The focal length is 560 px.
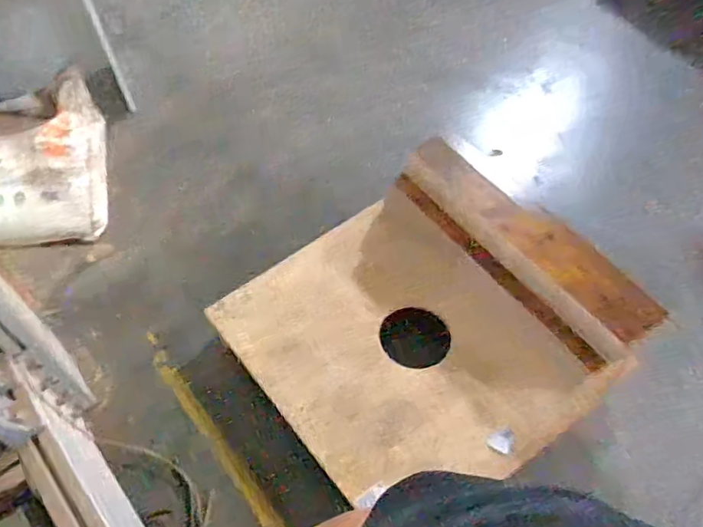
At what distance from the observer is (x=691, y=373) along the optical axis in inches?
52.96

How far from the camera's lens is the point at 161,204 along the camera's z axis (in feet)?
6.424

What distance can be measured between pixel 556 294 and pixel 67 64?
5.536 ft

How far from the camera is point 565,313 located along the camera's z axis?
1.480 metres

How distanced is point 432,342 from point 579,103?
109.3cm

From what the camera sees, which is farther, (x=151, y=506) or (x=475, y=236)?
(x=475, y=236)

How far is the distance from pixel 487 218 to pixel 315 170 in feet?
1.980

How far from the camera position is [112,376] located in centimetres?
159.2

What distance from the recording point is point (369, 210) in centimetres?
176.2

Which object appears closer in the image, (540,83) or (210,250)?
(210,250)

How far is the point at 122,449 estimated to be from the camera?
1351 millimetres

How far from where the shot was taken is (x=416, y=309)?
5.137ft

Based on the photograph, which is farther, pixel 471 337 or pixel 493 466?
pixel 471 337

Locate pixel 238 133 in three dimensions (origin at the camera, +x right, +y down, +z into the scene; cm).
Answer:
(-38.9, -43.6, 196.9)

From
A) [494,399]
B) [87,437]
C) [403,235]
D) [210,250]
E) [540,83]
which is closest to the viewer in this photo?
[87,437]

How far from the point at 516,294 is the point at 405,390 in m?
0.397

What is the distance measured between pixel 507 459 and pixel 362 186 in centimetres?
90.1

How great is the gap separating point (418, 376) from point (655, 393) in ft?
1.875

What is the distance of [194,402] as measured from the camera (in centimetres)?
147.6

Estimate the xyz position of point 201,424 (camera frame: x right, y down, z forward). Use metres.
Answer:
(-0.407, 0.438, 1.458)

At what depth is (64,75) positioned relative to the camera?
6.193 feet

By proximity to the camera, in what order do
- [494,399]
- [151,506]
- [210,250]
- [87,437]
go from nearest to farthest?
1. [87,437]
2. [151,506]
3. [494,399]
4. [210,250]

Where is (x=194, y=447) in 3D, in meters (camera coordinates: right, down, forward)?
(-0.422, 0.496, 1.437)
